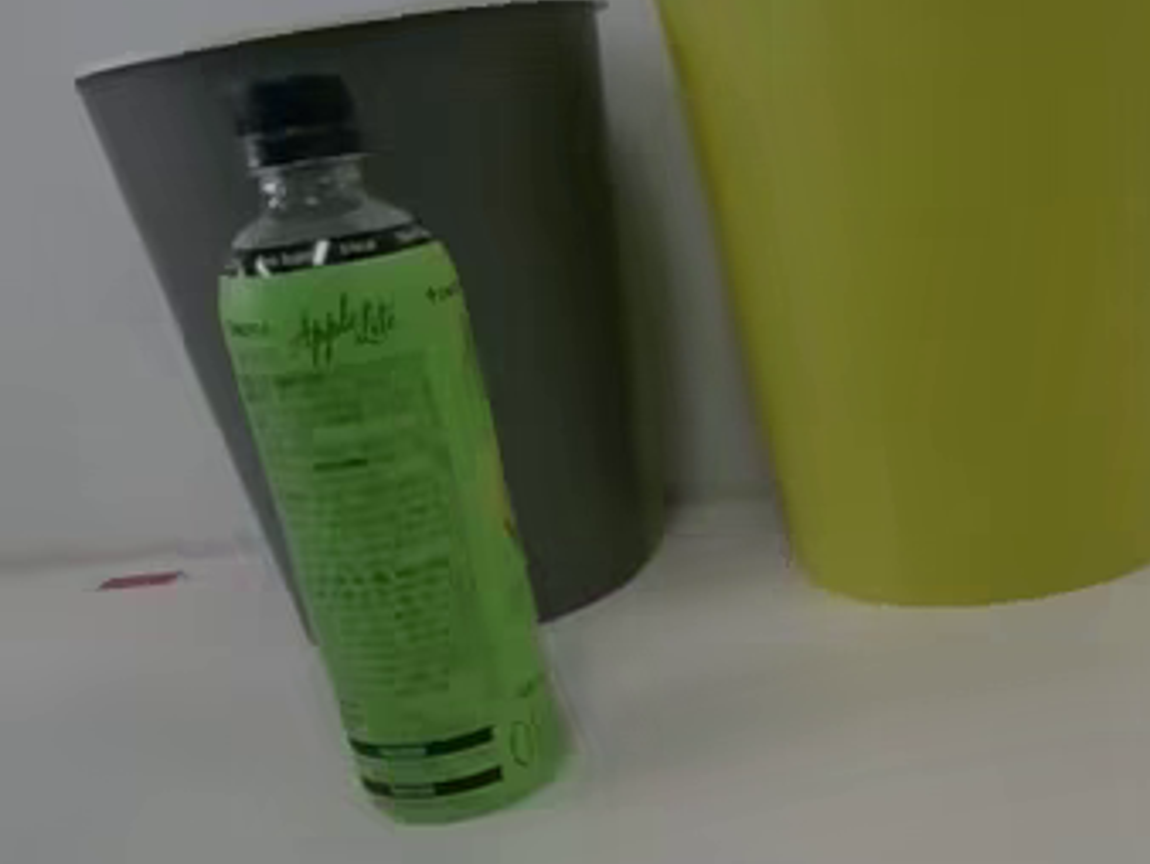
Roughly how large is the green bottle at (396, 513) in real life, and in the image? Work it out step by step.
Real span ≈ 20.4 cm
Endpoints: (282, 80), (475, 813)
Span in pixels = sqrt((475 - 282)^2 + (813 - 80)^2) = 758 px
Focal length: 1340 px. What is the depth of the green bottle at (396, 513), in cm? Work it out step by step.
Depth = focal length * real span / span in pixels = 1340 * 20.4 / 758 = 36.1 cm
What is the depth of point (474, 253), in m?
0.473
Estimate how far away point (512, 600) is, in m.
0.385
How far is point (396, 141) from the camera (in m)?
0.442
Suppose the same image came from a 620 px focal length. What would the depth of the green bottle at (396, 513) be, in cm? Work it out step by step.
Depth = focal length * real span / span in pixels = 620 * 20.4 / 758 = 16.7 cm
